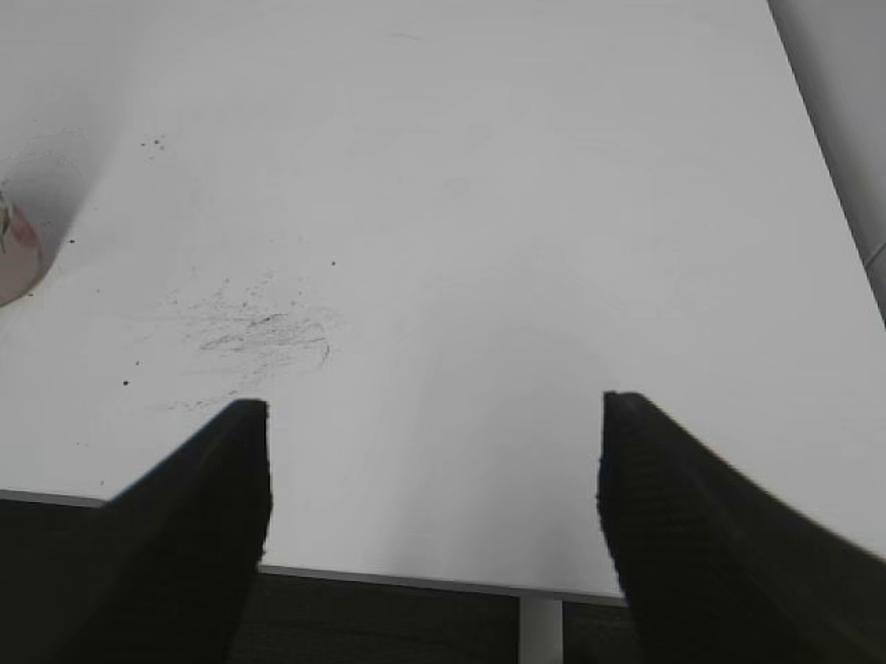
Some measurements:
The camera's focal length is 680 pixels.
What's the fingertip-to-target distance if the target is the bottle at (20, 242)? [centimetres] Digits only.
37.9
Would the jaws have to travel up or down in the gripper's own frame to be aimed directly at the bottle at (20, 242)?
down
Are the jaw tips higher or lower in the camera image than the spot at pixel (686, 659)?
higher
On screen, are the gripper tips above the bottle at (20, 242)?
no
